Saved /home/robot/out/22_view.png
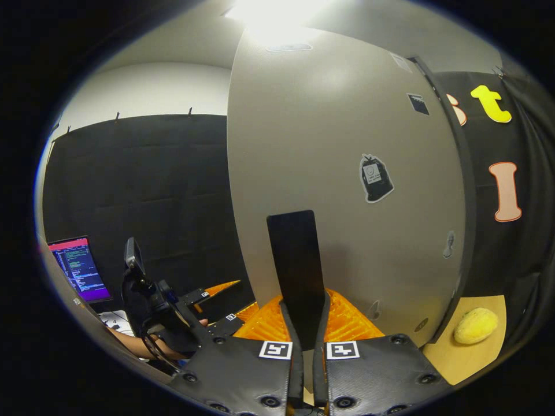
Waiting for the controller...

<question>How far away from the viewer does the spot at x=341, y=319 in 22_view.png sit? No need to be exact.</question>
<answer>9 centimetres</answer>
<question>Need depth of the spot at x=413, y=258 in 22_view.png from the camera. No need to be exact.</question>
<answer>14 centimetres</answer>
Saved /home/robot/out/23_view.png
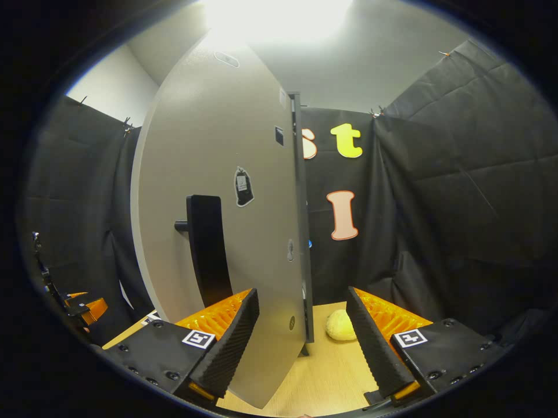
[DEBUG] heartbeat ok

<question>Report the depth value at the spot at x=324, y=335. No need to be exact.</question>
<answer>55 centimetres</answer>
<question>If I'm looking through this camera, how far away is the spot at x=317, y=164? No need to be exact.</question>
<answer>97 centimetres</answer>
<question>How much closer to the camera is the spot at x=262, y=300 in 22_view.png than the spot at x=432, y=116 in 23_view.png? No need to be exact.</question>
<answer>37 centimetres</answer>
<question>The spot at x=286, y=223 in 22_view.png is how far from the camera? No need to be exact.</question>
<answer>12 centimetres</answer>
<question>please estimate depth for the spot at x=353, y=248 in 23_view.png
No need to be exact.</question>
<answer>96 centimetres</answer>
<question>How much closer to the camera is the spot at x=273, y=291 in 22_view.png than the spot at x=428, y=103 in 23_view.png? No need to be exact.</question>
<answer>35 centimetres</answer>
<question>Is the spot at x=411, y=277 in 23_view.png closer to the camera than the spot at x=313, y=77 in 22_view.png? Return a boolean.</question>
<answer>False</answer>
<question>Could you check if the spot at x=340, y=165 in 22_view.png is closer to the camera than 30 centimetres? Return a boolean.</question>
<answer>True</answer>
